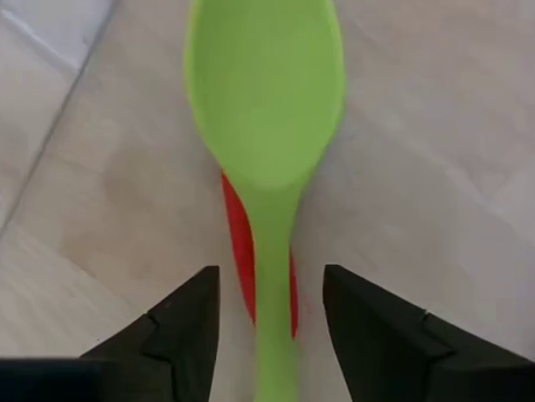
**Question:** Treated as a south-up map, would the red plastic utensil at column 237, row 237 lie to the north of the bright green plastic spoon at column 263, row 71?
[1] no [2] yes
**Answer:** [2] yes

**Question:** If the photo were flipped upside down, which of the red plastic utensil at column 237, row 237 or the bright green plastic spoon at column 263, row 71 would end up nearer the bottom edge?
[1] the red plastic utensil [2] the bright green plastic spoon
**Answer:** [2] the bright green plastic spoon

